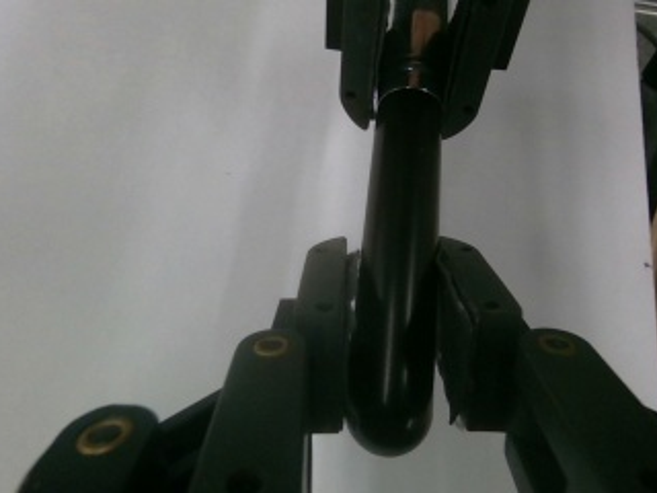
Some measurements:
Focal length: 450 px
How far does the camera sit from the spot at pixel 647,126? 26.1cm
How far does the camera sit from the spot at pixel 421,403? 8.2cm
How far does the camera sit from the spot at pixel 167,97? 18.6cm
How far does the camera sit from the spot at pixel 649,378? 15.6cm
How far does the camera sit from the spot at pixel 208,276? 16.2cm
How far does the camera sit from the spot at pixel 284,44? 19.7cm
